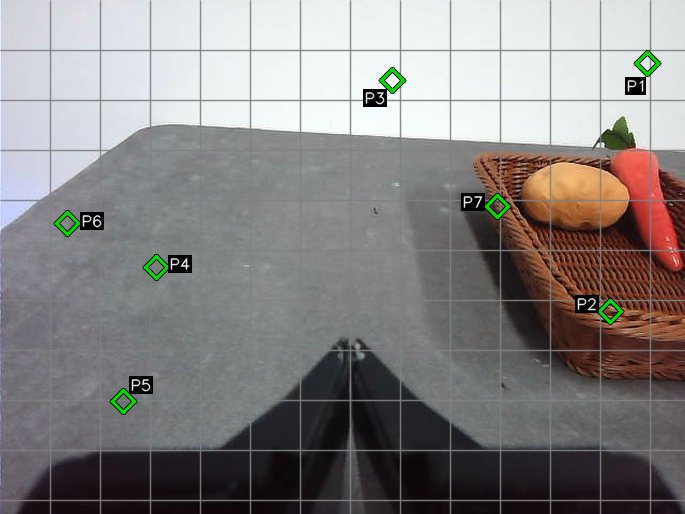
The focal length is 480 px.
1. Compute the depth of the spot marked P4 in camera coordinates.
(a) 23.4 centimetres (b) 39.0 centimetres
b
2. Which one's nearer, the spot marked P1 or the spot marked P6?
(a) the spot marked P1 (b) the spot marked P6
b
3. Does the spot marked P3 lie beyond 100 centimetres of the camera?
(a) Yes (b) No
b
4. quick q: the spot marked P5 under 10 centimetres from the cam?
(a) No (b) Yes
a
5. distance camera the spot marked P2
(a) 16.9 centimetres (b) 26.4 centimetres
b
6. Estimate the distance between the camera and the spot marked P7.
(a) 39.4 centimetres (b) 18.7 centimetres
a
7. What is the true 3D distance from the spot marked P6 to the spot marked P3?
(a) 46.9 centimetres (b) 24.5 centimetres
a
